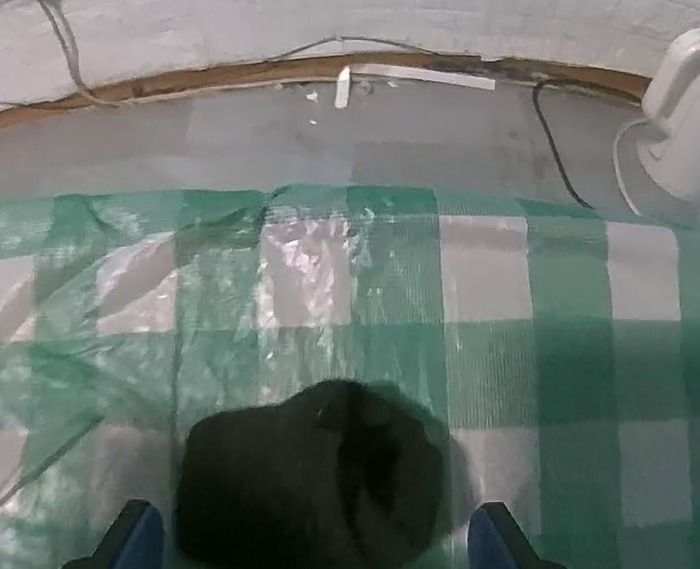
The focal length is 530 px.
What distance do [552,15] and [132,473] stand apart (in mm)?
738

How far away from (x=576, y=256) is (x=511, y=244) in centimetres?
2.3

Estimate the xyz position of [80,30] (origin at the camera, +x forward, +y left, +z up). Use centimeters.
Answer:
(65.3, 38.5, 39.8)

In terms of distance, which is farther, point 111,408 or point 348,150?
point 348,150

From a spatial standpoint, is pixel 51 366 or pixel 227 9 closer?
pixel 51 366

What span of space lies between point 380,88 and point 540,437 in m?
0.671

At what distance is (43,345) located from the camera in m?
0.166

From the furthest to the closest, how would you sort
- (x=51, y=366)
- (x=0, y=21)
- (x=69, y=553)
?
(x=0, y=21), (x=51, y=366), (x=69, y=553)

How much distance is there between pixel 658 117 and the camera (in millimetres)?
552

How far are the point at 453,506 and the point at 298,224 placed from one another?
0.338 ft

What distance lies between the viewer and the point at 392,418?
0.438ft

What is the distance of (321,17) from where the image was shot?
2.197 feet

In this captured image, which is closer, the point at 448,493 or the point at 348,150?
the point at 448,493

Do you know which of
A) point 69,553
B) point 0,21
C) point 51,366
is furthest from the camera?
point 0,21

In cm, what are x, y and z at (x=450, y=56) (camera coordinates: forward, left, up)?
(72.0, -14.9, 33.9)

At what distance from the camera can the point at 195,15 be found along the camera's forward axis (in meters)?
0.655

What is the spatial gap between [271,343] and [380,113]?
2.008 feet

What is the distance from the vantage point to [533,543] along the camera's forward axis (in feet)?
0.469

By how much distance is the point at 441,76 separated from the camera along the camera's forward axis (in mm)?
730

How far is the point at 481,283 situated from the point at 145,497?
0.128 m

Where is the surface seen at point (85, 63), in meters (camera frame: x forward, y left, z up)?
(0.712, 0.402, 0.366)

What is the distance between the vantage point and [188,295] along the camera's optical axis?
17.1cm

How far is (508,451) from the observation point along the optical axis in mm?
154
